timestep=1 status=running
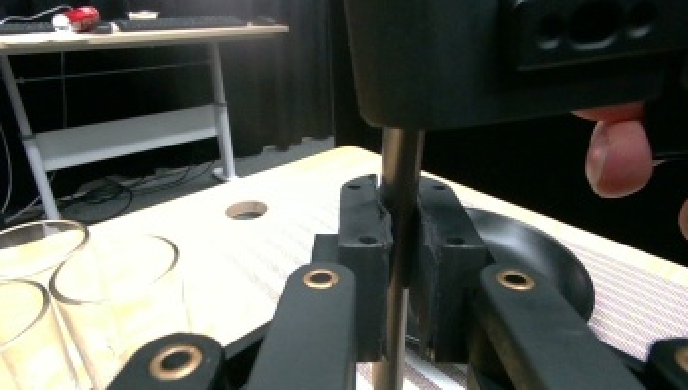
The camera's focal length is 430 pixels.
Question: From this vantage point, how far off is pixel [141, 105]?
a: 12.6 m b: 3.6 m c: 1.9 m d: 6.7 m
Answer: c

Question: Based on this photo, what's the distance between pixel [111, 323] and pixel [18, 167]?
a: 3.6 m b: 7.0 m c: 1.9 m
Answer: c

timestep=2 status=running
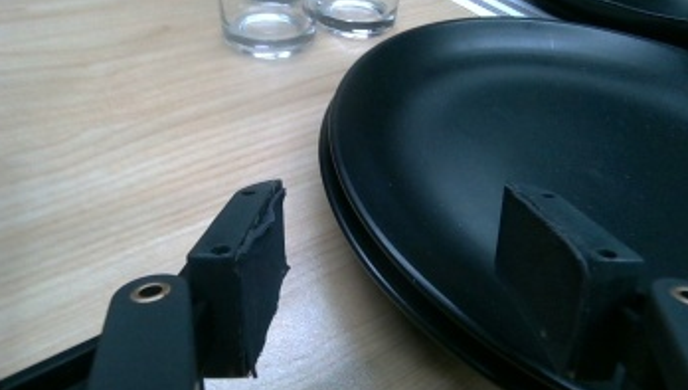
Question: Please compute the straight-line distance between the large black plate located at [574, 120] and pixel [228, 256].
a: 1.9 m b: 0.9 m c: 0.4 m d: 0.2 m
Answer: d

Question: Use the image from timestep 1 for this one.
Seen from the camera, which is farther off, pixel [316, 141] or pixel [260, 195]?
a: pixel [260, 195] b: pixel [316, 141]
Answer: b

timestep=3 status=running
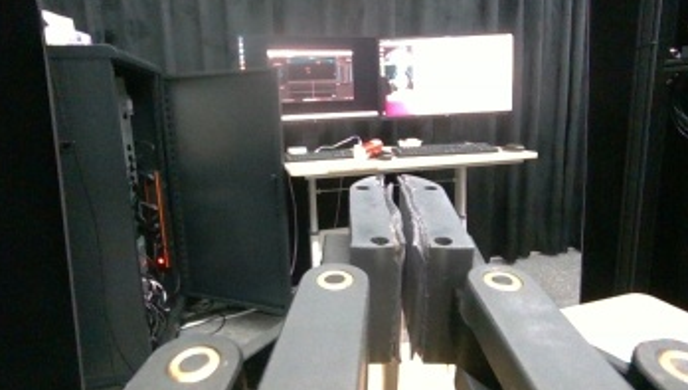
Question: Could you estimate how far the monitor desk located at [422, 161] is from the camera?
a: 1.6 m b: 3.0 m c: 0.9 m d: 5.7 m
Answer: a

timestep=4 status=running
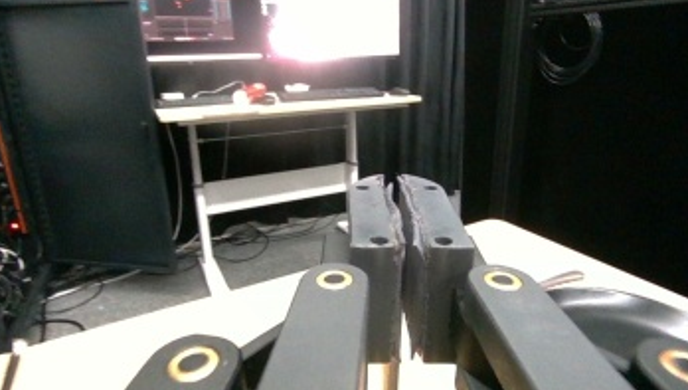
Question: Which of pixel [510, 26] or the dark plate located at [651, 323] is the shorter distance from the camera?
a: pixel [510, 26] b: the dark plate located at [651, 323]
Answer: b

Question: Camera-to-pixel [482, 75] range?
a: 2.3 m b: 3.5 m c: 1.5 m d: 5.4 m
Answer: c

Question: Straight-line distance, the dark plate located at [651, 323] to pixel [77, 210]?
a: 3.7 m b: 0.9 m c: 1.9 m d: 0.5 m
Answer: c

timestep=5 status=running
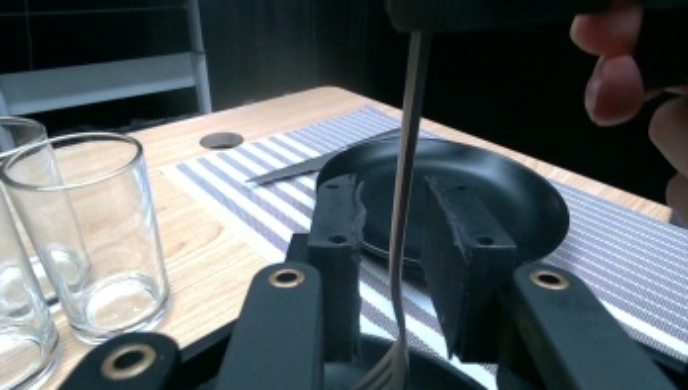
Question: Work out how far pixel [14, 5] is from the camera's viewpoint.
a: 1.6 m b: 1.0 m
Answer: a

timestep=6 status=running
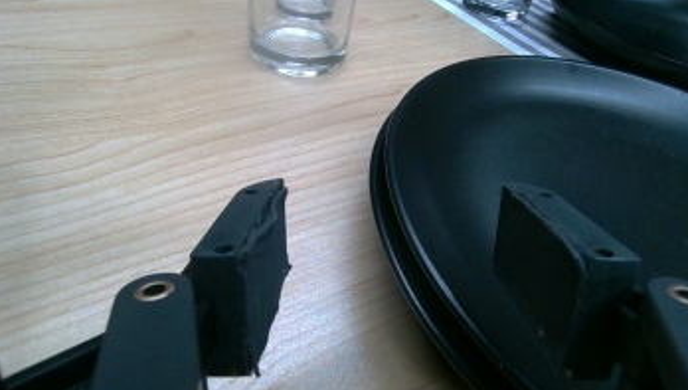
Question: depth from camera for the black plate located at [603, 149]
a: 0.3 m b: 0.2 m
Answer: b

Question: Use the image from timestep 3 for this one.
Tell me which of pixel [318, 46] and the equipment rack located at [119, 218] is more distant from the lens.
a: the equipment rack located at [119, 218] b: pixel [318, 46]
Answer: b

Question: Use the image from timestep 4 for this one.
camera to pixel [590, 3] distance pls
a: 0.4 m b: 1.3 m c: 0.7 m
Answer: b

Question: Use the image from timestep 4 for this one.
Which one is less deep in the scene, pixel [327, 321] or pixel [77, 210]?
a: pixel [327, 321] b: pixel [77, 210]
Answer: a

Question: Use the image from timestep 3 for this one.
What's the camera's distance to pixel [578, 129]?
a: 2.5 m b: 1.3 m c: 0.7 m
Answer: a

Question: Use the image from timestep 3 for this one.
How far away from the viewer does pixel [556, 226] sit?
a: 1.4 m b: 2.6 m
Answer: b

